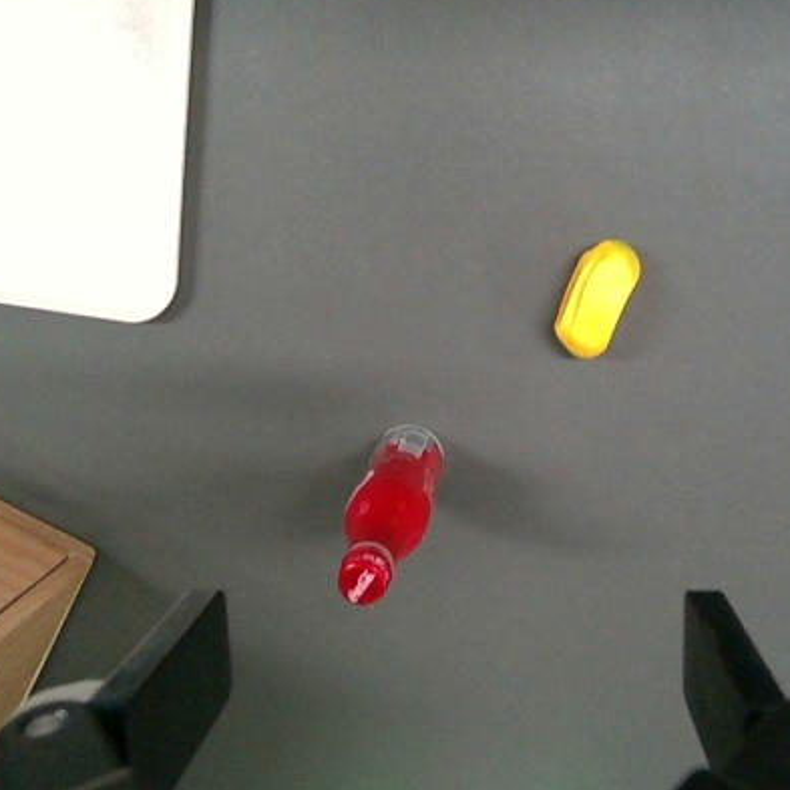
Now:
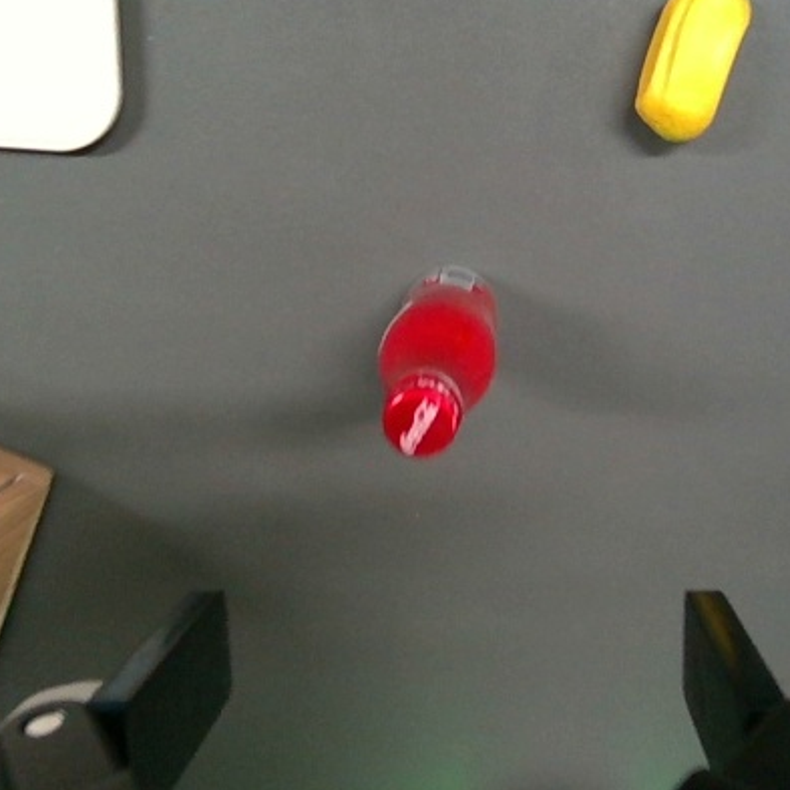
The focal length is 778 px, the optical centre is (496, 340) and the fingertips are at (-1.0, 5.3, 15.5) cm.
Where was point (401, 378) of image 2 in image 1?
[352, 549]
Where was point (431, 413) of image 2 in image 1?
[370, 578]
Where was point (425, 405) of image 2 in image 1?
[366, 573]
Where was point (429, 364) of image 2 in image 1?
[373, 540]
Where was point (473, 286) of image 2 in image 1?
[423, 451]
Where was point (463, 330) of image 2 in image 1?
[403, 505]
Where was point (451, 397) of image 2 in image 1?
[385, 566]
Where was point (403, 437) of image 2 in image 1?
[350, 591]
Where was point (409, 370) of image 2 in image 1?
[358, 543]
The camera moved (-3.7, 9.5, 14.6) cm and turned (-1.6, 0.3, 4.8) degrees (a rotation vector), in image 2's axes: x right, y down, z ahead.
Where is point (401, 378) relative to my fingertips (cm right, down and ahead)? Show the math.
In image 1: (352, 549)
Lens distortion: small
With the camera's turn undone = (352, 549) rotated by (1.6, -0.3, -4.8) degrees = (366, 537)
Disparity in y = 537 − 378 = 159 px
Pixels from centre = 537 − 340 = 197 px
Depth = (focal length × move down − pixels from centre × move ahead) / disparity = (778 × 9.5 − 197 × 14.6) / 159 = (7391 − 2876.2) / 159 = 4514.8 / 159 = 28.4 cm
Right of the camera = (x − centre x) × depth / focal length = (401 − 496) × 28.4 / 778 = -3.5 cm
Down from the camera = (y − centre y) × depth / focal length = (378 − 340) × 28.4 / 778 = 1.4 cm
From the fingertips = (right, down, depth) − fingertips = (-3.5, 1.4, 28.4) − (-1.0, 5.3, 15.5) = (-2.5, -3.9, 12.9) cm
Would the fingertips close on that exact spot? no
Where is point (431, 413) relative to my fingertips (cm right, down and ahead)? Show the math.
In image 1: (370, 578)
Lens distortion: small
With the camera's turn undone = (370, 578) rotated by (1.6, -0.3, -4.8) degrees = (386, 564)
Disparity in y = 564 − 413 = 151 px
Pixels from centre = 564 − 340 = 224 px
Depth = (focal length × move down − pixels from centre × move ahead) / disparity = (778 × 9.5 − 224 × 14.6) / 151 = (7391 − 3270.4) / 151 = 4120.6 / 151 = 27.3 cm
Right of the camera = (x − centre x) × depth / focal length = (431 − 496) × 27.3 / 778 = -2.3 cm
Down from the camera = (y − centre y) × depth / focal length = (413 − 340) × 27.3 / 778 = 2.6 cm
From the fingertips = (right, down, depth) − fingertips = (-2.3, 2.6, 27.3) − (-1.0, 5.3, 15.5) = (-1.3, -2.7, 11.8) cm
Would the fingertips close on that exact spot? no
